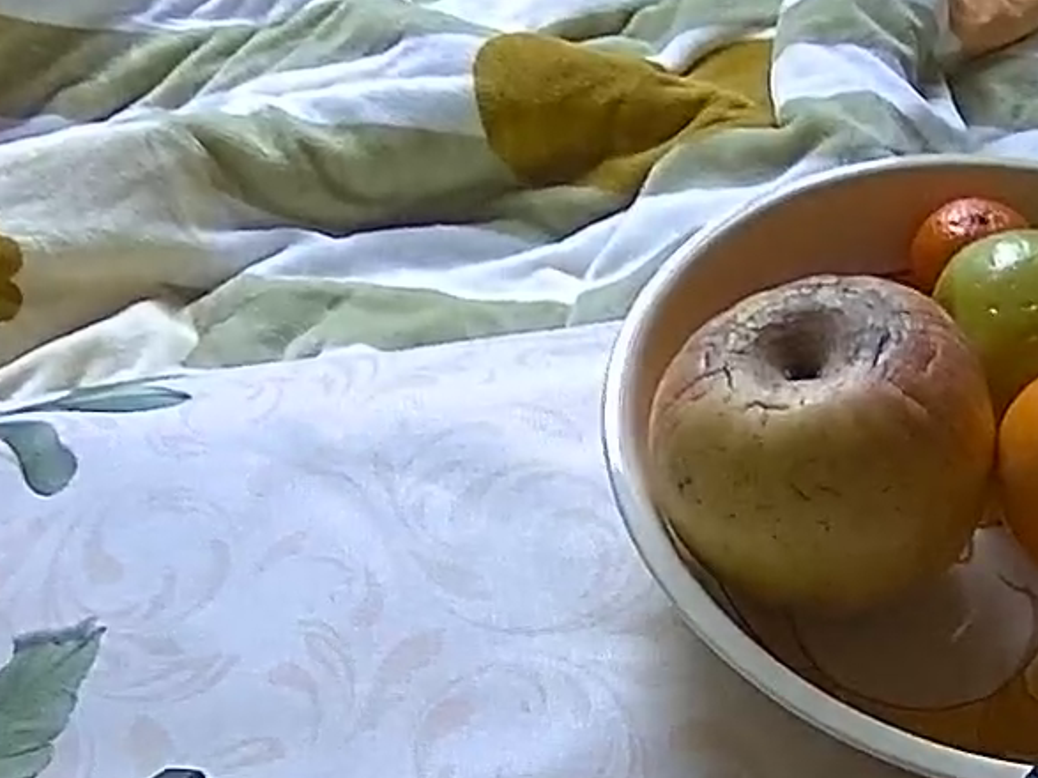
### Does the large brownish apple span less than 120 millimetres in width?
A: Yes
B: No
A

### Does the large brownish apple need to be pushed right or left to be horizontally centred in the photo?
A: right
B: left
B

